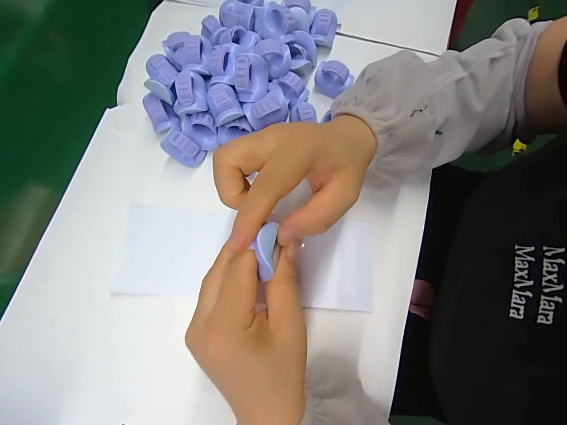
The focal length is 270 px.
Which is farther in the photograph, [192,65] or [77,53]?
[77,53]

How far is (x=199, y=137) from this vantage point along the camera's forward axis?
0.28m

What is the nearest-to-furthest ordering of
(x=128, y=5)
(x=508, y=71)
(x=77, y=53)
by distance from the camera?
1. (x=508, y=71)
2. (x=128, y=5)
3. (x=77, y=53)

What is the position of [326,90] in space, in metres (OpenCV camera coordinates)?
(0.049, -0.139, 0.304)

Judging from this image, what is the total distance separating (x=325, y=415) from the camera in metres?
0.17

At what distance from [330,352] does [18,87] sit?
144.8 cm

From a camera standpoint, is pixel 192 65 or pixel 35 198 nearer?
pixel 192 65

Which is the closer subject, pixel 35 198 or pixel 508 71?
pixel 508 71

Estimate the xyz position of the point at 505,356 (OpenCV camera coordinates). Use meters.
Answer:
(0.254, 0.165, 0.305)

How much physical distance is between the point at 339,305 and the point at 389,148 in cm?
14.7

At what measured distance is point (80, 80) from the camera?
1097 mm

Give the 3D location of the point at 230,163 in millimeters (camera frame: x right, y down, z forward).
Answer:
(-31, -28, 155)

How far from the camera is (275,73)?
282 mm

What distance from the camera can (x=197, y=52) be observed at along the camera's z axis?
0.26 m

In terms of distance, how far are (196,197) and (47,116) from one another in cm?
129.6

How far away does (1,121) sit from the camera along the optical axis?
1.05 m

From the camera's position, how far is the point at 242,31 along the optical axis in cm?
28.7

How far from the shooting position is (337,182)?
0.563 feet

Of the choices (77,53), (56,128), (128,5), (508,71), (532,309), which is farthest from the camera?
(56,128)

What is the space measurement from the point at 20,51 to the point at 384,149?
4.443 ft

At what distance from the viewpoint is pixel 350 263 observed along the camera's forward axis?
266mm

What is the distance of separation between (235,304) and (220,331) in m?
0.02

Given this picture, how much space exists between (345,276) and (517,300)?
0.416 ft
